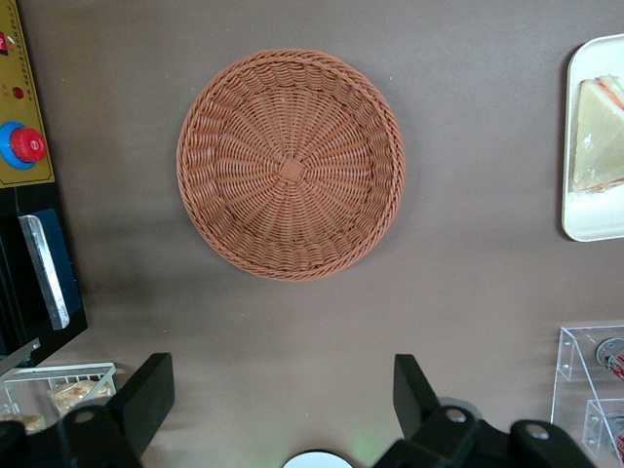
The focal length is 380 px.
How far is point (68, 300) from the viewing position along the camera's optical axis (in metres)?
0.53

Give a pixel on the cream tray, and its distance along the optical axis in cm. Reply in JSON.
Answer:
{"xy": [592, 225], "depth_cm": 53.7}

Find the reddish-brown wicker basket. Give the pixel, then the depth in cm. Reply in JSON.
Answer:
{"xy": [291, 163], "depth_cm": 52.1}

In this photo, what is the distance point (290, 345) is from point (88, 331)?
338 millimetres

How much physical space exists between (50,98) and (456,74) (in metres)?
0.56

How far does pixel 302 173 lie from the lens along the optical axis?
1.719 ft

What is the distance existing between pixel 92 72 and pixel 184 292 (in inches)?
13.29

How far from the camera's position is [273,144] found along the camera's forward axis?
0.52 m

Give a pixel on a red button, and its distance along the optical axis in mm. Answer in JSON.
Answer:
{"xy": [21, 145], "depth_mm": 462}

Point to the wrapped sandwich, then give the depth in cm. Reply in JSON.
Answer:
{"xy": [598, 134], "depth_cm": 50.2}

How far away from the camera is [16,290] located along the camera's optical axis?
1.487 ft

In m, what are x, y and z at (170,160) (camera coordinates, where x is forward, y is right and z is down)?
(0.542, -0.208, -0.113)

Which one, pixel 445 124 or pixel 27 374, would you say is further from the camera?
pixel 27 374

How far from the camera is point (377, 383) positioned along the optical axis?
631 mm

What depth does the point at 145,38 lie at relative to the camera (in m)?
0.50

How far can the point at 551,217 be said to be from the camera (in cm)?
54.1

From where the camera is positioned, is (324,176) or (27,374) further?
(27,374)

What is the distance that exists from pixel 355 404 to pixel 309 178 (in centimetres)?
39.2

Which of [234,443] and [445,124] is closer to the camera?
[445,124]

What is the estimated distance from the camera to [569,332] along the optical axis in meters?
0.59

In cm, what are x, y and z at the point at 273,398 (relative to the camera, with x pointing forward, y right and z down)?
(64.8, -7.1, 27.4)
